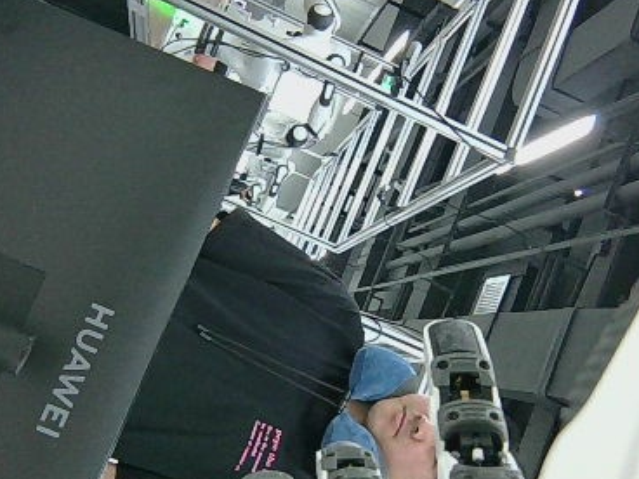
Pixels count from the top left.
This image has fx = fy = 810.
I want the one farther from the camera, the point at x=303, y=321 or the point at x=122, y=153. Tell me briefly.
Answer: Probably the point at x=303, y=321.
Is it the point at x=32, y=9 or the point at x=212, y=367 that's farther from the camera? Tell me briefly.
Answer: Farther: the point at x=212, y=367
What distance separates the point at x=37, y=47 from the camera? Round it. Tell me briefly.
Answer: The point at x=37, y=47 sits about 26in away.
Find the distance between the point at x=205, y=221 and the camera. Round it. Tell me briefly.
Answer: Maybe 26in.
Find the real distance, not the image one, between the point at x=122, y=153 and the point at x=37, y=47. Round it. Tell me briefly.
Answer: Just about 4in.
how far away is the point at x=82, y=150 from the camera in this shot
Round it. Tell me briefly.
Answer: About 25in from the camera.
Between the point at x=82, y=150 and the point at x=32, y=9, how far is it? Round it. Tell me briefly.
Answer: Straight line: 5in.
